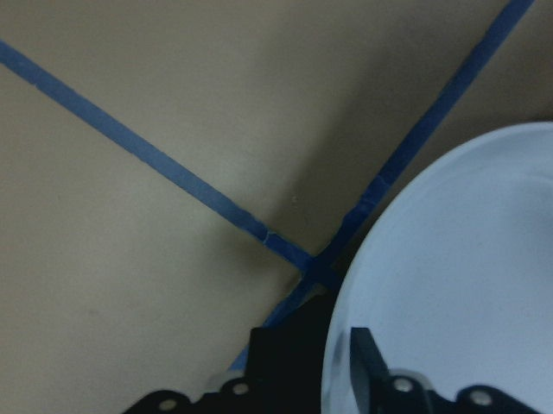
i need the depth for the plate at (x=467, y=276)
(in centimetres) 19.9
